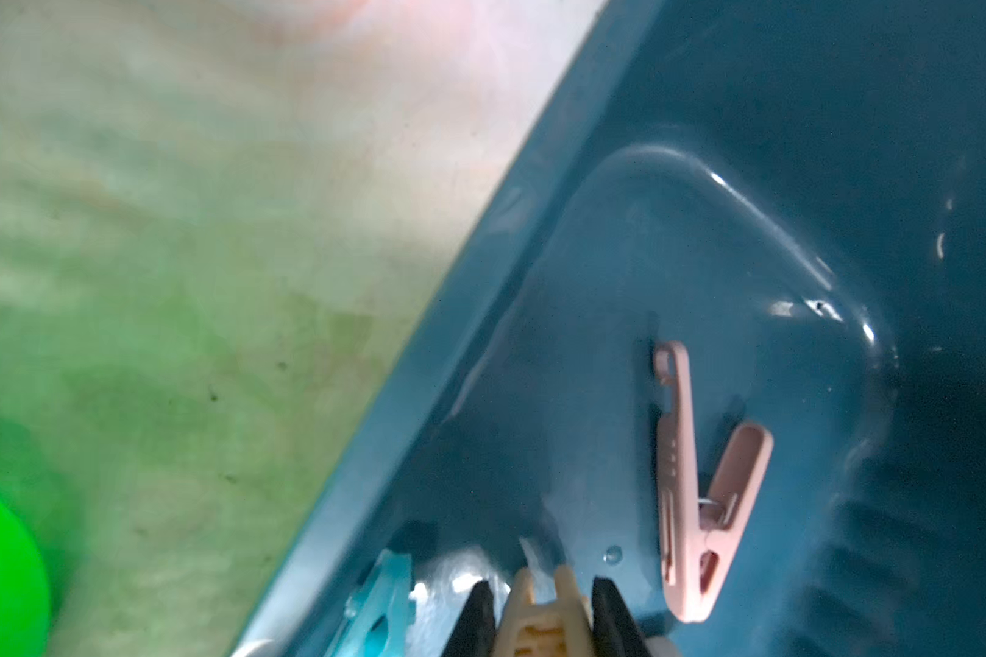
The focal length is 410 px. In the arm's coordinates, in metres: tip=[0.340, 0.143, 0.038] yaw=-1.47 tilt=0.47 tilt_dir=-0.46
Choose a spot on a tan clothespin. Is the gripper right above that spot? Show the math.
Tan clothespin: pixel (541, 642)
Spot straight below the gripper: (536, 597)
Offset right in the image ≈ -0.003 m
Offset up in the image ≈ 0.000 m
Image right, in the arm's axes = (cos(yaw), sin(yaw)) = (cos(-1.47), sin(-1.47)) = (0.101, -0.995)
Image up, in the arm's axes = (-sin(yaw), cos(yaw)) = (0.995, 0.101)
Move = offset right * image right + offset up * image up = -0.003 * (0.101, -0.995) + 0.000 * (0.995, 0.101) = (0.000, 0.003) m
New position = tip + move = (0.340, 0.143) + (0.000, 0.003) = (0.340, 0.146) m
Length of the move = sqrt(0.000^2 + 0.003^2) = 0.003 m
Lined up (within 0.02 m)? 0.003 < 0.02, so yes
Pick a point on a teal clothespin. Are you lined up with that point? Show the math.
Teal clothespin: pixel (373, 628)
Spot straight below the gripper: (536, 597)
Offset right in the image ≈ -0.037 m
Offset up in the image ≈ -0.010 m
Image right, in the arm's axes = (cos(yaw), sin(yaw)) = (cos(-1.47), sin(-1.47)) = (0.101, -0.995)
Image up, in the arm's axes = (-sin(yaw), cos(yaw)) = (0.995, 0.101)
Move = offset right * image right + offset up * image up = -0.037 * (0.101, -0.995) + (-0.010) * (0.995, 0.101) = (-0.014, 0.036) m
New position = tip + move = (0.340, 0.143) + (-0.014, 0.036) = (0.326, 0.179) m
Length of the move = sqrt((-0.014)^2 + 0.036^2) = 0.039 m
Lined up (within 0.02 m)? 0.039 >= 0.02, so no
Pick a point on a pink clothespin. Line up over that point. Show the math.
Pink clothespin: pixel (680, 508)
Spot straight below the gripper: (536, 597)
Offset right in the image ≈ 0.047 m
Offset up in the image ≈ 0.009 m
Image right, in the arm's axes = (cos(yaw), sin(yaw)) = (cos(-1.47), sin(-1.47)) = (0.101, -0.995)
Image up, in the arm's axes = (-sin(yaw), cos(yaw)) = (0.995, 0.101)
Move = offset right * image right + offset up * image up = 0.047 * (0.101, -0.995) + 0.009 * (0.995, 0.101) = (0.014, -0.046) m
New position = tip + move = (0.340, 0.143) + (0.014, -0.046) = (0.354, 0.097) m
Length of the move = sqrt(0.014^2 + (-0.046)^2) = 0.048 m
Lined up before moving (within 0.02 m)? 0.048 >= 0.02, so no
